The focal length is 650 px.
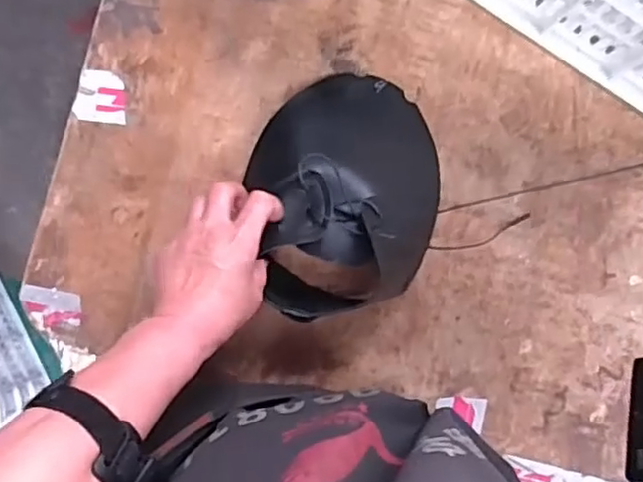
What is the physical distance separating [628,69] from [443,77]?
17.8 cm

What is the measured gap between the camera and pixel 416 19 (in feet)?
2.110

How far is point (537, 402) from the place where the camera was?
24.07 inches

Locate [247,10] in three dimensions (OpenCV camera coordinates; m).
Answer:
(-0.071, -0.218, 0.620)

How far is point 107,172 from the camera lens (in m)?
0.589

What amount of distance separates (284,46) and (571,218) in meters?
0.326

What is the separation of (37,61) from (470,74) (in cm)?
95.0

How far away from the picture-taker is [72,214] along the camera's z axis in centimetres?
58.3

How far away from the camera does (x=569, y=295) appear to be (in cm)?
63.3

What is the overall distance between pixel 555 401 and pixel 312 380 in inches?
9.12

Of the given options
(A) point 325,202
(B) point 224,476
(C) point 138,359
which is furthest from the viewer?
(A) point 325,202

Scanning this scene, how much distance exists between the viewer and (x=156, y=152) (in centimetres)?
59.6

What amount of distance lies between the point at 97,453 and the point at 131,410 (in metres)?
0.037

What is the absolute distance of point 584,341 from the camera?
62.6 centimetres

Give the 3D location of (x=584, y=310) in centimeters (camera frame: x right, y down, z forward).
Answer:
(25.4, 6.8, 63.3)

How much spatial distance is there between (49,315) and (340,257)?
26.8cm

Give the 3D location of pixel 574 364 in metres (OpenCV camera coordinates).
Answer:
(0.239, 0.118, 0.617)

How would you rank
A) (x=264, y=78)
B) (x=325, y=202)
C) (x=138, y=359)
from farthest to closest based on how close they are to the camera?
(x=264, y=78)
(x=325, y=202)
(x=138, y=359)

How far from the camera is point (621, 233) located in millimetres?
653

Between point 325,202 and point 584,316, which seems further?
point 584,316

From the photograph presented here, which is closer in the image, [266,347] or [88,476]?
[88,476]

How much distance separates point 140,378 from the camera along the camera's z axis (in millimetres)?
385

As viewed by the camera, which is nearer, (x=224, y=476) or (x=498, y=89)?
(x=224, y=476)
